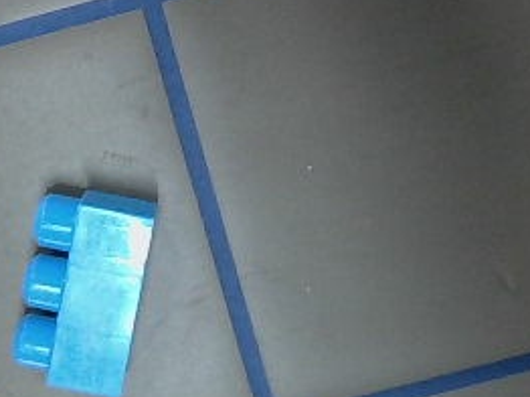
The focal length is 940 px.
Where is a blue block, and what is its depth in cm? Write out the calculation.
Pixel: (85, 290)
Edge pixels: (63, 388), (100, 193)
Size in the image = sqrt((100 - 63)**2 + (388 - 193)**2) = 198 px
Physical size ~ 9.9 cm
Distance = focal length * physical size / size in the image = 940 * 9.9 / 198 = 47.0 cm
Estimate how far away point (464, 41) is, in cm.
45.9
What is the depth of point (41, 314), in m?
0.476
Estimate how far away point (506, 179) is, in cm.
47.3
